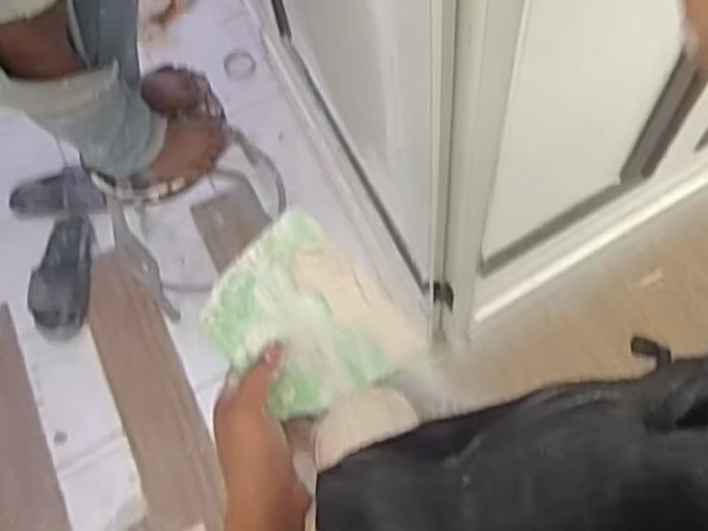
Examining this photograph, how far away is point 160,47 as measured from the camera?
6.616ft

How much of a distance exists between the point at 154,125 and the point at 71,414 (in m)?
0.782

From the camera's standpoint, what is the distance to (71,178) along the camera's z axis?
5.857 ft

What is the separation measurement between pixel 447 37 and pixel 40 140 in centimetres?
151.3

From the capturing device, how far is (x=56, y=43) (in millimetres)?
842

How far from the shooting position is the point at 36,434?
1652mm

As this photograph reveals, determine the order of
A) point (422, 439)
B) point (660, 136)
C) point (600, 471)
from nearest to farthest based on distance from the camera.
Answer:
point (600, 471) < point (422, 439) < point (660, 136)

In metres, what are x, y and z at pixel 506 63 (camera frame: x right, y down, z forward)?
(0.144, -0.189, 0.634)

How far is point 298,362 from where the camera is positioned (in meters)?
0.574

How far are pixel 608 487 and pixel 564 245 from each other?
0.977 m

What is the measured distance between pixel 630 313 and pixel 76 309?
1270mm

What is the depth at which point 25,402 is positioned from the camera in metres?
1.685

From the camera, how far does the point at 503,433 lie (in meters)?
0.387

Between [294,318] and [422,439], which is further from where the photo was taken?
[294,318]

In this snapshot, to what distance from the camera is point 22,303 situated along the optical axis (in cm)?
175.7

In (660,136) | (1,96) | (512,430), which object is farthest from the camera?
(660,136)

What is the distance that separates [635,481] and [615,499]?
0.039 feet

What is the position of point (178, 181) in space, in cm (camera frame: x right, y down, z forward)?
(-30.6, -15.5, 125.8)

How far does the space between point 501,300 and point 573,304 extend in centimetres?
32.5

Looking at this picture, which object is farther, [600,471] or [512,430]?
[512,430]

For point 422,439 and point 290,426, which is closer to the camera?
point 422,439

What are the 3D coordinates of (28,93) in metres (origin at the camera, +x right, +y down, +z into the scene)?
(-0.397, -0.215, 0.867)

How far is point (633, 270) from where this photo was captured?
1595 mm
